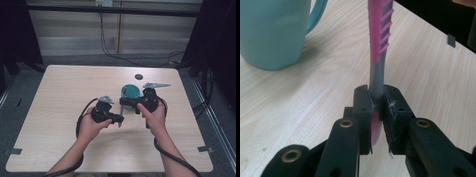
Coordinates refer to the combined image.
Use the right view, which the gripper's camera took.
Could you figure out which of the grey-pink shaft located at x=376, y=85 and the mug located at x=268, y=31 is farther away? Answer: The mug.
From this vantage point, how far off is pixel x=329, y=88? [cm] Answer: About 20.8 centimetres.
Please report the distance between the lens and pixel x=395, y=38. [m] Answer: About 0.319 metres.
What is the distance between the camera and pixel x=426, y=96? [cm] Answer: About 25.6 centimetres.
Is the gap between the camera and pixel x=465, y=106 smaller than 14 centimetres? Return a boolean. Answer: False
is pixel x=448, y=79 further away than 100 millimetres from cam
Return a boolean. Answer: True
